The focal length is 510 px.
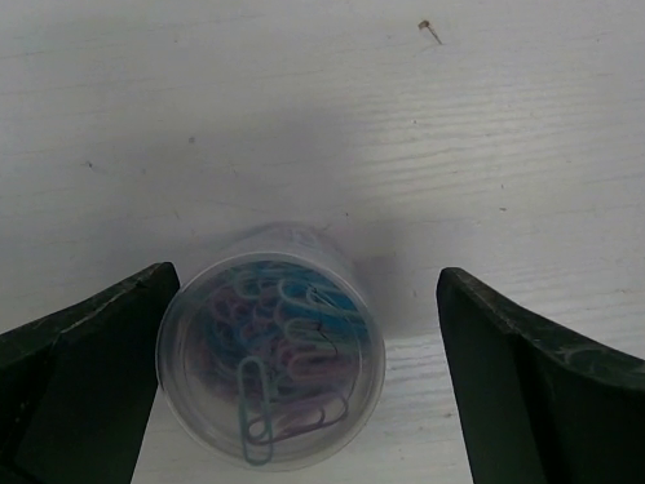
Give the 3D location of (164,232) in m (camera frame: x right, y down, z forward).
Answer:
(-0.055, -0.003, 0.178)

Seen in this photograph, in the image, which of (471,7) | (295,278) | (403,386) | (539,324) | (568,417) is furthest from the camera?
(403,386)

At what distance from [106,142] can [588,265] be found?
174 millimetres

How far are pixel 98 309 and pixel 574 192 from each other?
15.3cm

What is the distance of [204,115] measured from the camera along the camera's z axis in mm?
171

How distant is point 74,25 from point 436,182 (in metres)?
0.134

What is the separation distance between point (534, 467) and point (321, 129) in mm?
122

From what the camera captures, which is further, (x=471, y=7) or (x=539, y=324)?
(x=471, y=7)

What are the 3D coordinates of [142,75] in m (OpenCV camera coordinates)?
(-0.061, -0.057, 0.169)

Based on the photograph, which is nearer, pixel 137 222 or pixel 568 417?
pixel 568 417

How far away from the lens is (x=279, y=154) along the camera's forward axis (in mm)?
173

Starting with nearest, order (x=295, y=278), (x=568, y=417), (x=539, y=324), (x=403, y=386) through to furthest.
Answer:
(x=568, y=417)
(x=539, y=324)
(x=295, y=278)
(x=403, y=386)

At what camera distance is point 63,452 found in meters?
0.089

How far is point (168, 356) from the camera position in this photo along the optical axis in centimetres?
12.8

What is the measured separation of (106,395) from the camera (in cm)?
10.4

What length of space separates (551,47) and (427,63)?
42 mm

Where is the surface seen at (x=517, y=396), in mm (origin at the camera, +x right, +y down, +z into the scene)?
(34, 27, 89)

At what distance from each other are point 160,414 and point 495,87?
16.7 cm

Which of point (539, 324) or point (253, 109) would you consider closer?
point (539, 324)

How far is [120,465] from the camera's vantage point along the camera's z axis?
0.113 meters

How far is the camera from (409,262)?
0.179m

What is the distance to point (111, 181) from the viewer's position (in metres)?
0.175

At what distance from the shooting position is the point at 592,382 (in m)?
0.065
